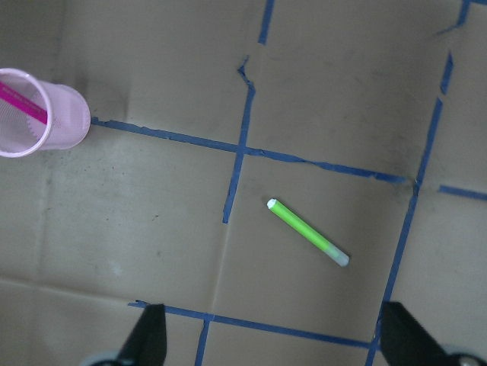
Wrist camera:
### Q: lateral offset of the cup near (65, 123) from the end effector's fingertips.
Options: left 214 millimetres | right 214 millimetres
left 214 millimetres

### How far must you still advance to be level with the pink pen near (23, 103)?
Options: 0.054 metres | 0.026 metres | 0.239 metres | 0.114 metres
0.239 metres

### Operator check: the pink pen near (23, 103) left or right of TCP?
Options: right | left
left

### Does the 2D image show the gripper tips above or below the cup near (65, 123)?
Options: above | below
below

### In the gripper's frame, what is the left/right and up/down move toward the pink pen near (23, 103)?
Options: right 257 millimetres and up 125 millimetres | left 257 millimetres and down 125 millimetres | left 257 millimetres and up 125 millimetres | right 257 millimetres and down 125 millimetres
left 257 millimetres and up 125 millimetres

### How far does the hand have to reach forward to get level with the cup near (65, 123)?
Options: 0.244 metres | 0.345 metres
0.244 metres

